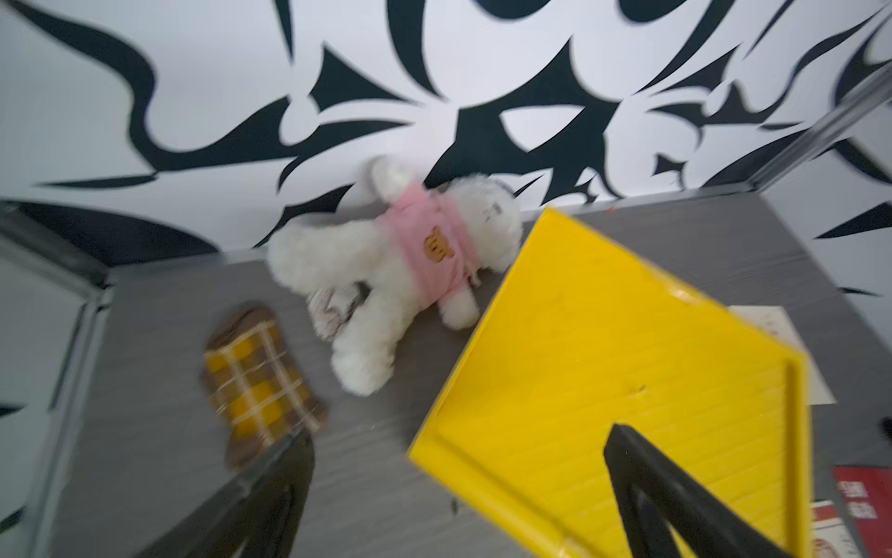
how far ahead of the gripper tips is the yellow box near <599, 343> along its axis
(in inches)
3.6
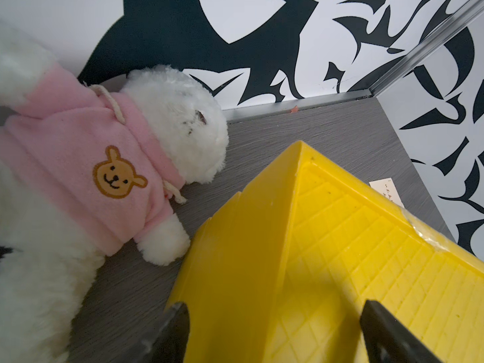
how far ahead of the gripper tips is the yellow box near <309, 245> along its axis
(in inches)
0.6
